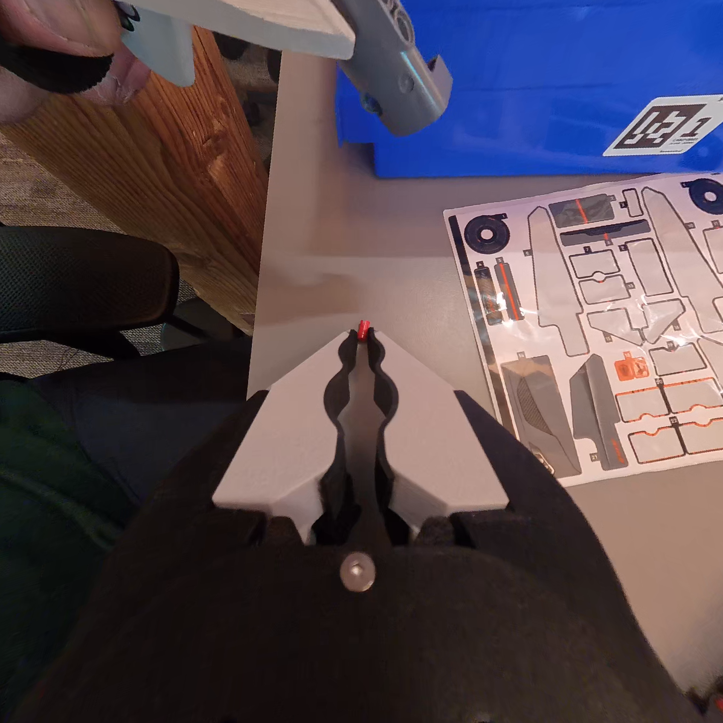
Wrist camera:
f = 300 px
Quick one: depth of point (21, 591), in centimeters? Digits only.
13.4

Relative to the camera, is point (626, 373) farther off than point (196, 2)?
Yes.

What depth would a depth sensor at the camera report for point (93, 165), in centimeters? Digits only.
32.0

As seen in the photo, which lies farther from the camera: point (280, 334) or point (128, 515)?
point (128, 515)

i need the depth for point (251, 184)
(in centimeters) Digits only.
44.7

